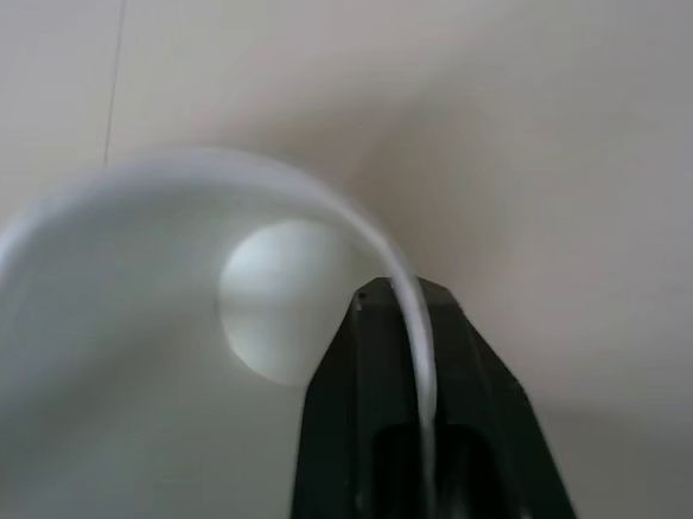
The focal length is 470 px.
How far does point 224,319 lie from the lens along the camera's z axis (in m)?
0.139

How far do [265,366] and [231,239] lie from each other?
0.129 feet

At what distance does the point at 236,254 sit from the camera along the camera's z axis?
0.135 metres

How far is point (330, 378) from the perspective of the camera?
0.066 metres

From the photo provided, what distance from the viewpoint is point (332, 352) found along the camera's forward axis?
0.069 meters

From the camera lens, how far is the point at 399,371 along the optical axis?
0.210ft

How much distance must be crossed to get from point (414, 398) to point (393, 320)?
0.51 inches

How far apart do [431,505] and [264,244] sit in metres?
0.088

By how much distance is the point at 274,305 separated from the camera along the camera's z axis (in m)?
0.136

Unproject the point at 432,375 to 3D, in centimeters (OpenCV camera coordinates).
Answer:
(1.2, 1.6, 6.3)

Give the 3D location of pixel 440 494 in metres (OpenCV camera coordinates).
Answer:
(0.013, 0.031, 0.062)

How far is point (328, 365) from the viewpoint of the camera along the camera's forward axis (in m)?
0.067

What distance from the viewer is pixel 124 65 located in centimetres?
23.5

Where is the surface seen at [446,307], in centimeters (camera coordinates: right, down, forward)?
(1.5, 0.7, 7.1)

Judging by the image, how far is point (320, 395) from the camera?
0.064 m
